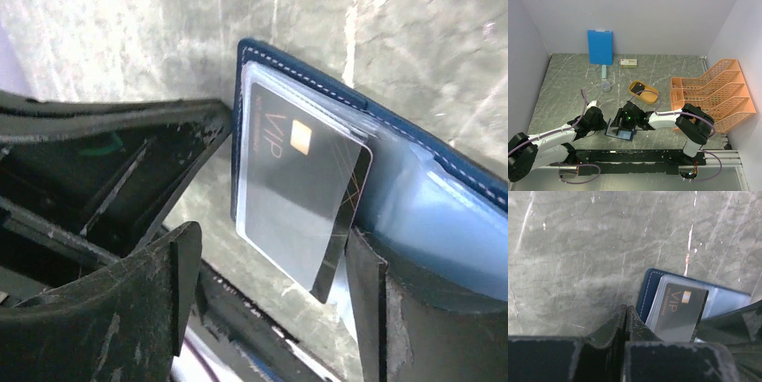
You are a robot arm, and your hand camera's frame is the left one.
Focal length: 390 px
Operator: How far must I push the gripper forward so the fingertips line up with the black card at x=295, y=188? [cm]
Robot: 1.5cm
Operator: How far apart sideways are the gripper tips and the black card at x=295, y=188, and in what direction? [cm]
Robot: 0.9cm to the right
